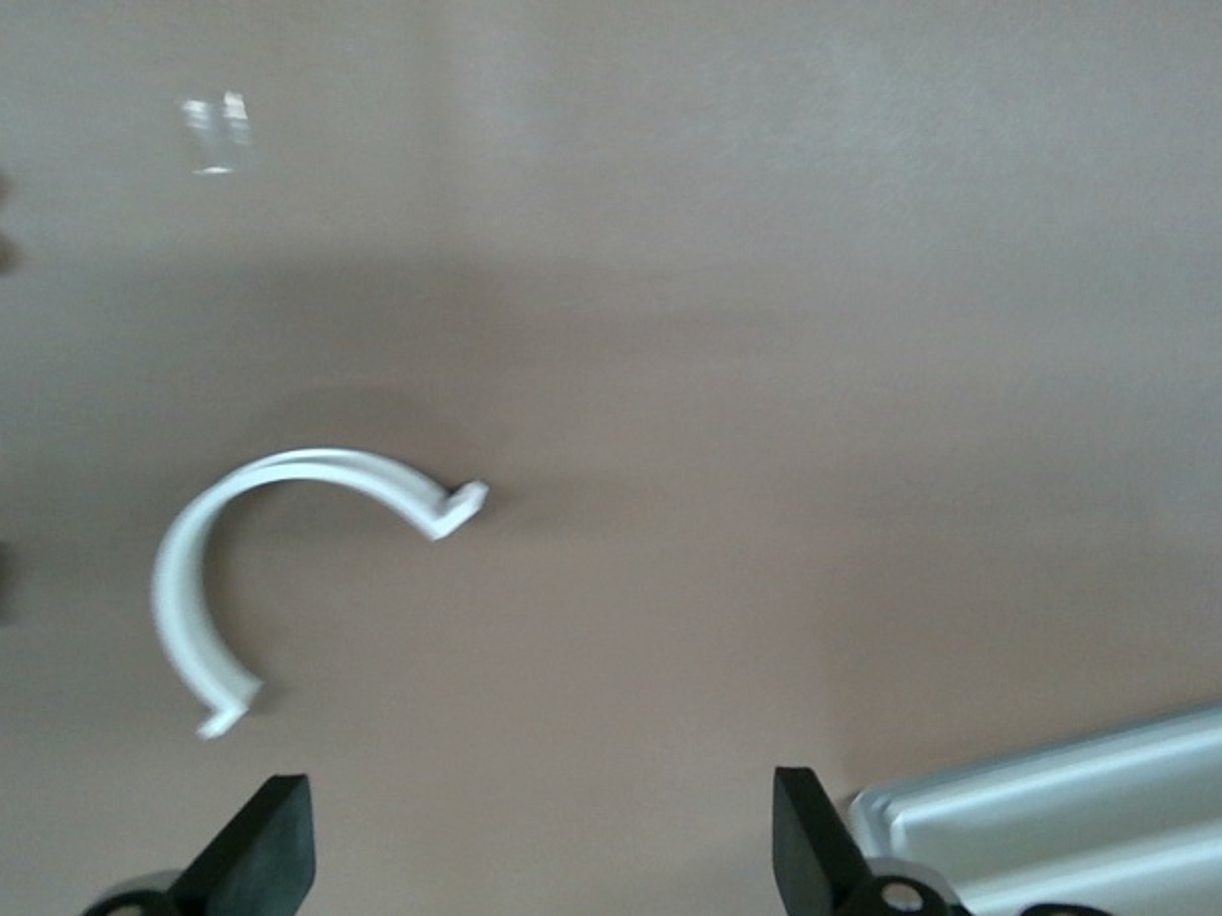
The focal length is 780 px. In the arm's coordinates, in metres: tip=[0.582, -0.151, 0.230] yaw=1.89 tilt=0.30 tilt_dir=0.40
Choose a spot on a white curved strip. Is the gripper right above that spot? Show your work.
White curved strip: at (435, 512)
Going straight down, the gripper lands at: (561, 438)
Offset right in the picture ≈ -0.062 m
Offset up in the picture ≈ -0.030 m
Picture right, in the arm's axes = (cos(yaw), sin(yaw)) = (cos(1.89), sin(1.89)) = (-0.314, 0.949)
Picture up, in the arm's axes = (-sin(yaw), cos(yaw)) = (-0.949, -0.314)
Move = offset right × picture right + offset up × picture up = -0.062 × (-0.314, 0.949) + (-0.030) × (-0.949, -0.314) = (0.048, -0.049) m
Target = tip + move = (0.582, -0.151) + (0.048, -0.049) = (0.630, -0.200) m
Length of the move = √(0.048² + (-0.049)²) = 0.069 m
Lined up (within 0.02 m)? 0.069 ≥ 0.02, so no
